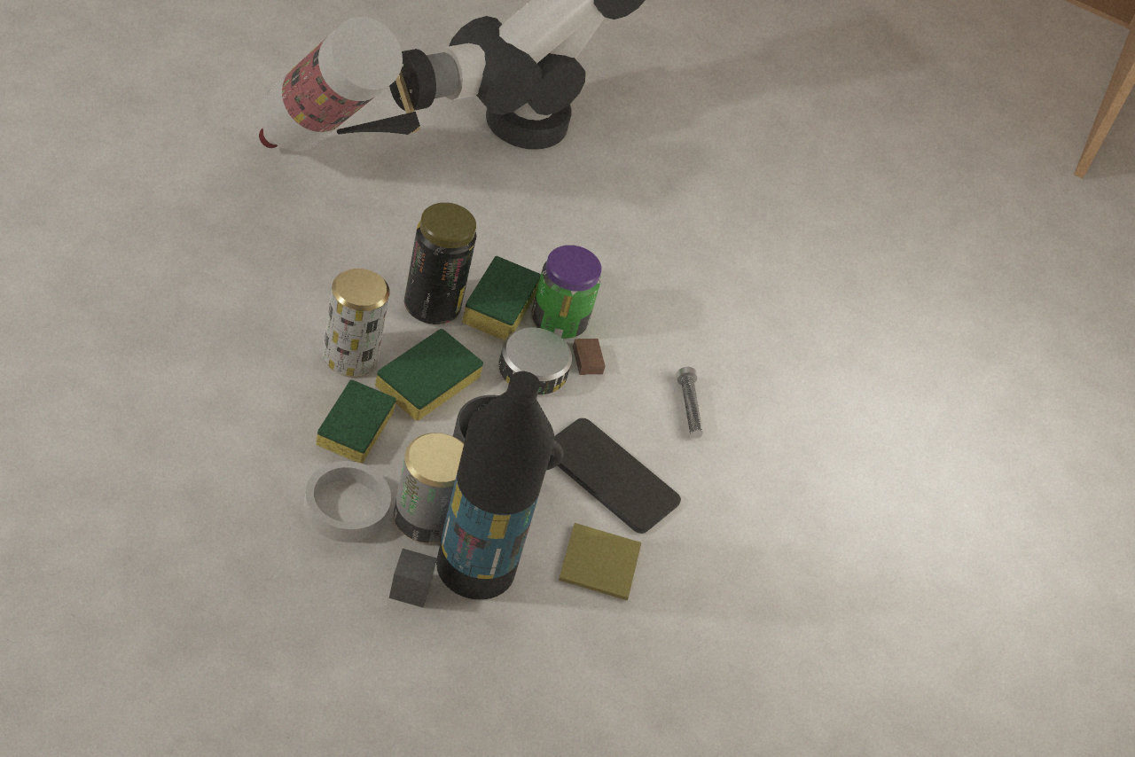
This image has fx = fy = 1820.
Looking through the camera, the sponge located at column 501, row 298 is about 2.22 m away.
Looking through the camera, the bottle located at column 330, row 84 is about 2.10 m away.
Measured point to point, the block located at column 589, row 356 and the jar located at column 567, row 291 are 0.09 m apart.
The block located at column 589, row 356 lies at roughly 2.22 m from the camera.
